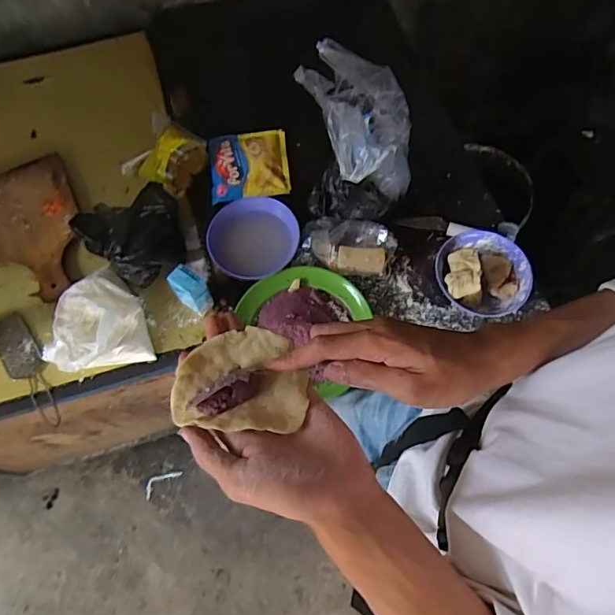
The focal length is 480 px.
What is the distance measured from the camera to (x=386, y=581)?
302 mm

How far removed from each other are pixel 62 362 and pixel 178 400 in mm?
455

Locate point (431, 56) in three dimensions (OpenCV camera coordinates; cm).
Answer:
(33.3, -67.6, 129.3)

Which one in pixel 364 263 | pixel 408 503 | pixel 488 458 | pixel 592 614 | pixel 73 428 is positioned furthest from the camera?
pixel 73 428

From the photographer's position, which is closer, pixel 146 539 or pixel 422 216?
pixel 422 216

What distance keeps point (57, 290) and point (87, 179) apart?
0.785 ft

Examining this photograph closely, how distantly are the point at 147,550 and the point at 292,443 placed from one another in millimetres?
1224

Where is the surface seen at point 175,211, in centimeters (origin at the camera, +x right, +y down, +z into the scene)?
(-22.6, -16.4, 82.4)

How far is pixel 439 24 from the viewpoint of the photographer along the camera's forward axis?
123.2 centimetres

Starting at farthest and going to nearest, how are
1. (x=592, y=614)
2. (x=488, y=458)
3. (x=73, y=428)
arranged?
(x=73, y=428) → (x=488, y=458) → (x=592, y=614)

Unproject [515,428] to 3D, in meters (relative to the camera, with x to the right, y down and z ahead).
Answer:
(0.153, 0.089, 0.355)

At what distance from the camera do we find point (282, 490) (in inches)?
11.87

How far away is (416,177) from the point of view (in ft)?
2.816

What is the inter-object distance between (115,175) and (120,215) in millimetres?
143

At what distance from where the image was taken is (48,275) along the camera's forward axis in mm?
810

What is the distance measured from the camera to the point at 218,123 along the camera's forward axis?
1.254m

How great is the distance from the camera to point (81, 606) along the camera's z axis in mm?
1278

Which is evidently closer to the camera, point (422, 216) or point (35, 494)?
point (422, 216)

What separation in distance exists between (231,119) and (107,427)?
0.816 m

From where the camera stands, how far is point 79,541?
134.3 centimetres

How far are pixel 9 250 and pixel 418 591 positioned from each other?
0.838m

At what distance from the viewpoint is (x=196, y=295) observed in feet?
2.364

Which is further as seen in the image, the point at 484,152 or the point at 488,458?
the point at 484,152
